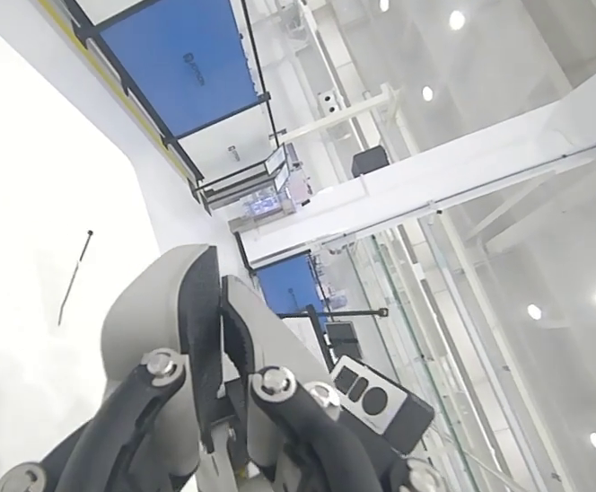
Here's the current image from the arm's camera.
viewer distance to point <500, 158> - 3.25 meters
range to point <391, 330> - 5.26 meters
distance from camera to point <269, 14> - 5.20 meters
